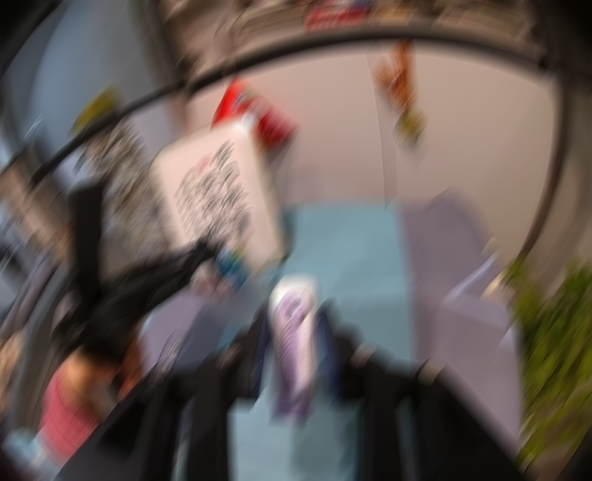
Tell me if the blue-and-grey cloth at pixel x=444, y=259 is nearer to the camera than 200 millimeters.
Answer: No
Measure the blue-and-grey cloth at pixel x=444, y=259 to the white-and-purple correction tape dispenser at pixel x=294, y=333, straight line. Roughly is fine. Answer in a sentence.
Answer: The actual distance between the blue-and-grey cloth at pixel x=444, y=259 and the white-and-purple correction tape dispenser at pixel x=294, y=333 is close to 285 millimeters.
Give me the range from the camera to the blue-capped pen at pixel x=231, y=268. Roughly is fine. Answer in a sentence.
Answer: The blue-capped pen at pixel x=231, y=268 is at a depth of 206 millimeters.
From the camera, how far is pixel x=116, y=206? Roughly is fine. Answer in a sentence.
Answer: Looking through the camera, pixel x=116, y=206 is about 1117 millimeters away.
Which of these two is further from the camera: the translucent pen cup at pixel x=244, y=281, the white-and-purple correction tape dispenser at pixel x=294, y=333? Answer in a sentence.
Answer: Of the translucent pen cup at pixel x=244, y=281 and the white-and-purple correction tape dispenser at pixel x=294, y=333, the camera is farther from the translucent pen cup.
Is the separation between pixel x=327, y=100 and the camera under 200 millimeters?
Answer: No
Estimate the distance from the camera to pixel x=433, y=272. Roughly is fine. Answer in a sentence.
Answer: The distance between the lens and pixel x=433, y=272 is 278 millimeters.
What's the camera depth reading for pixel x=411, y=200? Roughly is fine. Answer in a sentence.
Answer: The image puts pixel x=411, y=200 at a depth of 571 millimeters.
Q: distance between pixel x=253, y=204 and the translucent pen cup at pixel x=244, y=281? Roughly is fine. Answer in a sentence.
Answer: In the real scene, pixel x=253, y=204 and the translucent pen cup at pixel x=244, y=281 are separated by 149 millimeters, point to point.
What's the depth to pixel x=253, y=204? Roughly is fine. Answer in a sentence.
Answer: Pixel x=253, y=204 lies at roughly 336 millimeters from the camera.
